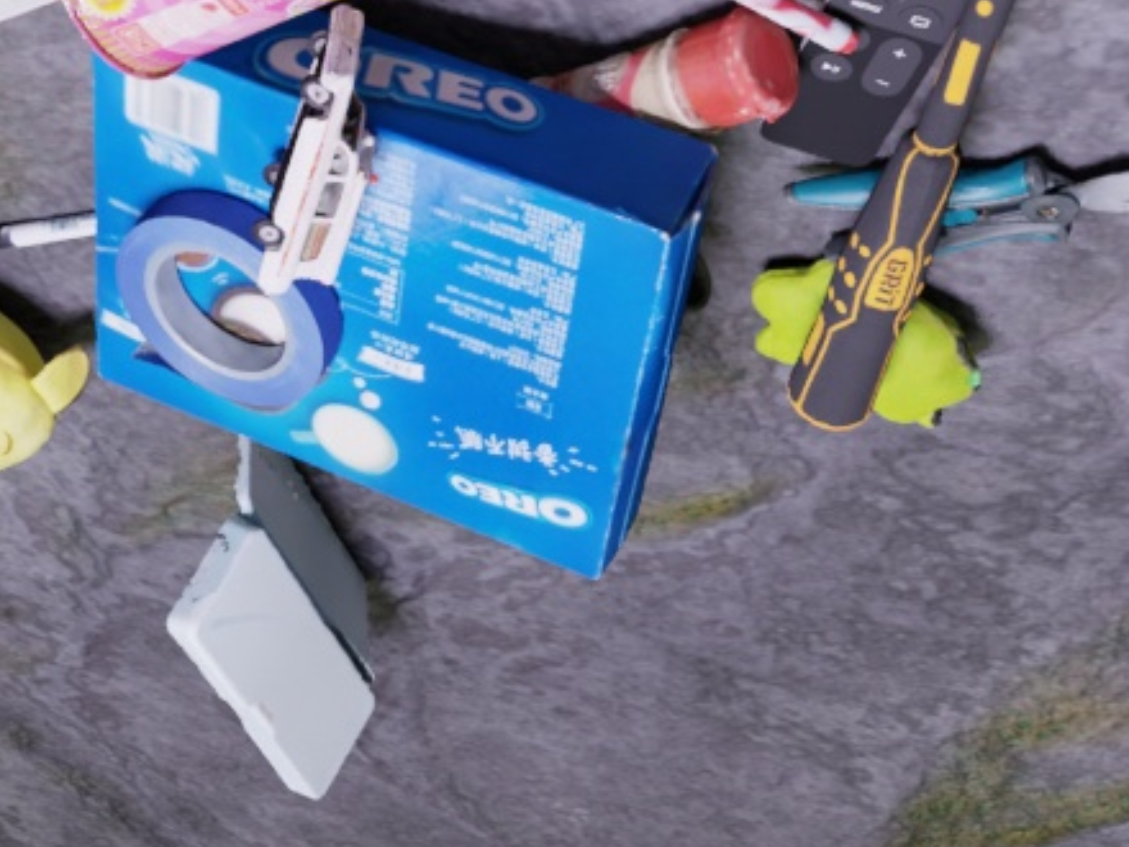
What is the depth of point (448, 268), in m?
0.899
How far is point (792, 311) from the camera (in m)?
0.961
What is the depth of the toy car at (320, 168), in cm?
83.9
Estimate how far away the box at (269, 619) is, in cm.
120.7
